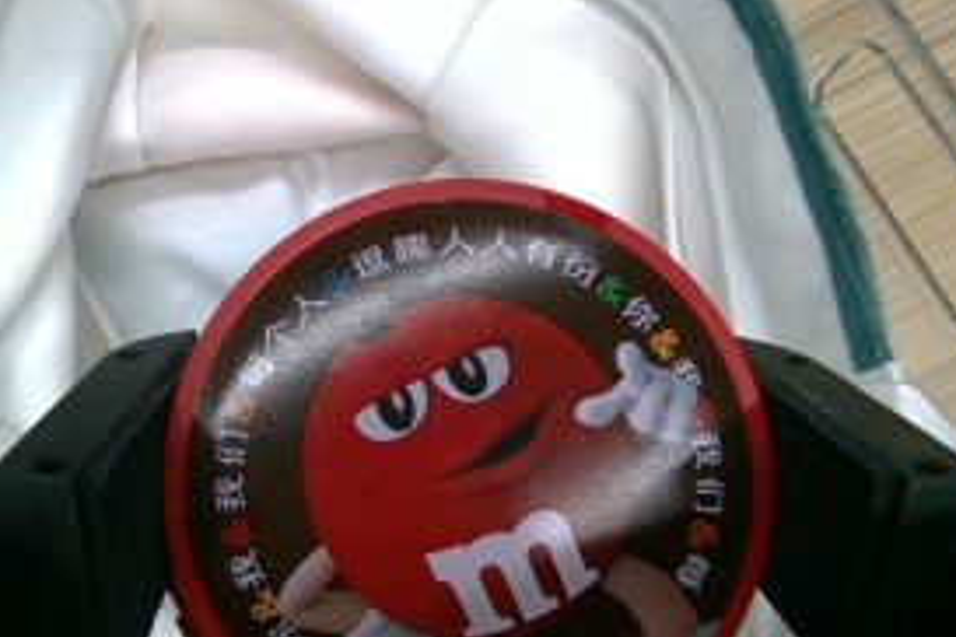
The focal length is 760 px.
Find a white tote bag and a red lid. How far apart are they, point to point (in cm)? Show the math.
White tote bag: pixel (110, 117), depth ≈ 22.2 cm
Red lid: pixel (467, 446), depth ≈ 8.5 cm
Offset across the image ≈ 12.6 cm
Depth offset = 22.2 − 8.5 = 13.7 cm
Distance = √(offset across the image² + depth offset²) = √(12.6² + 13.7²) = 18.6 cm
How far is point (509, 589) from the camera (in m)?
0.08
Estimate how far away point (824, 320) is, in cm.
15.7
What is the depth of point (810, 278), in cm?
16.1
